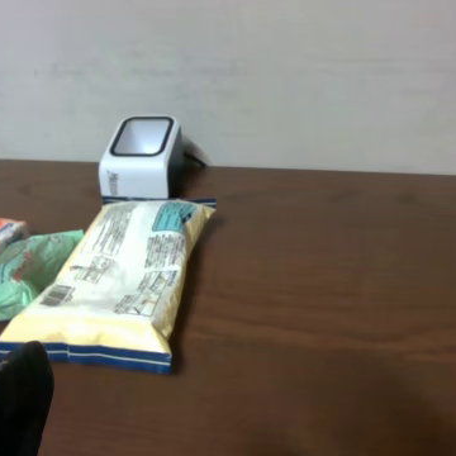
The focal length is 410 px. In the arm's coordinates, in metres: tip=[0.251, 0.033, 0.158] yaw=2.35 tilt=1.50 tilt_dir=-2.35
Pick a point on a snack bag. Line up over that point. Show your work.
Snack bag: pixel (124, 285)
Where the gripper would land: below the image
Offset right in the image ≈ -0.112 m
Offset up in the image ≈ 0.204 m
Image right, in the arm's axes = (cos(yaw), sin(yaw)) = (cos(2.35), sin(2.35)) = (-0.703, 0.711)
Image up, in the arm's axes = (-sin(yaw), cos(yaw)) = (-0.711, -0.703)
Move = offset right × image right + offset up × image up = -0.112 × (-0.703, 0.711) + 0.204 × (-0.711, -0.703) = (-0.066, -0.223) m
Target = tip + move = (0.251, 0.033) + (-0.066, -0.223) = (0.185, -0.190) m
Length of the move = √((-0.066)² + (-0.223)²) = 0.233 m
Already lined up (within 0.02 m)? 0.233 ≥ 0.02, so no
